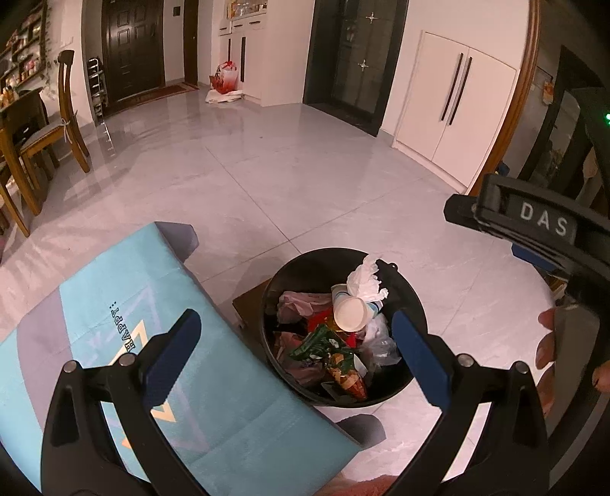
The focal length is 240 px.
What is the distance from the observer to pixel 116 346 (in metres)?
0.22

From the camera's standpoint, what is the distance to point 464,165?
1.10 m

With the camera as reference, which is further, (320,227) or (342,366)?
(320,227)

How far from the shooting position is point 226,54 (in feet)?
5.99

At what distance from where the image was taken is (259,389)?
0.22 meters

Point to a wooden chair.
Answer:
[65,126]

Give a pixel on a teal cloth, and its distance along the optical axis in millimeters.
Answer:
(114,290), 271 millimeters

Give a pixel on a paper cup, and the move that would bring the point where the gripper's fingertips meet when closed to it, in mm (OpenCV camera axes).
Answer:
(349, 307), offset (73, 48, 171)

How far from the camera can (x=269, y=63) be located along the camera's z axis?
5.069ft

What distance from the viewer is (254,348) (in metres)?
0.26

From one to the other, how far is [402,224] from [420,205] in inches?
9.23

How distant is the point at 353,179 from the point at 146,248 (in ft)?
3.28

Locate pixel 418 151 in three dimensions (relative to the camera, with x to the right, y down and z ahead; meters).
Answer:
(0.831, -0.640, 1.328)

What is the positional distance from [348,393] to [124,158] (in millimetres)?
1632

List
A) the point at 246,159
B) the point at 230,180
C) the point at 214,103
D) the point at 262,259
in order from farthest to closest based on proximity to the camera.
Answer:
the point at 214,103 → the point at 246,159 → the point at 230,180 → the point at 262,259

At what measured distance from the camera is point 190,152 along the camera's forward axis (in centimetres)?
117.3

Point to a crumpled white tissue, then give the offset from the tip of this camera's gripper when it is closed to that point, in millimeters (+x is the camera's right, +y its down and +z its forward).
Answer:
(366, 282), offset (97, 15, 175)

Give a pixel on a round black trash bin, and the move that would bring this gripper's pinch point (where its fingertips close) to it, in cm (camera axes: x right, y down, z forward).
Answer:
(305, 263), offset (1.4, -1.1, 18.8)

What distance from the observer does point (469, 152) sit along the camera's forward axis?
1.03m

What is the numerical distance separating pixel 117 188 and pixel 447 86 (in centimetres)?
193.5

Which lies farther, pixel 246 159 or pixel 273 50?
pixel 273 50

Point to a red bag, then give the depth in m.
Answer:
[225,78], 1.815 m

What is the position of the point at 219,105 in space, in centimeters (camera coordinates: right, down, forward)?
(-71.3, -132.5, 183.5)
